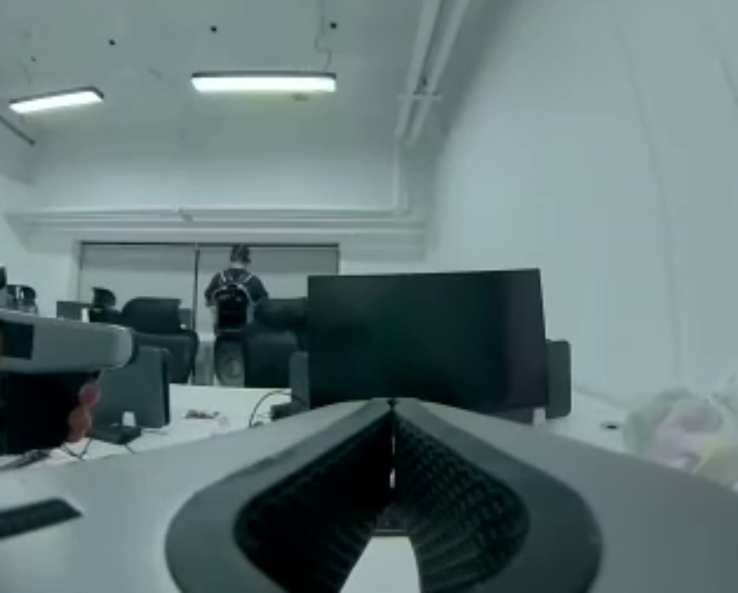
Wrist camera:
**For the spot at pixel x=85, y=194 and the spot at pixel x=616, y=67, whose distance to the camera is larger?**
the spot at pixel x=85, y=194

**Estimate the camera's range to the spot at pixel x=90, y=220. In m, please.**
roughly 3.63 m

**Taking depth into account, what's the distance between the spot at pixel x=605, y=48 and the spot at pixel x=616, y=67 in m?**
roughly 0.11 m

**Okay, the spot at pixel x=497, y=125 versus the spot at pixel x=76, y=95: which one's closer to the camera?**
the spot at pixel x=497, y=125

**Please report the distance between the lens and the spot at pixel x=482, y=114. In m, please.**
roughly 2.17 m

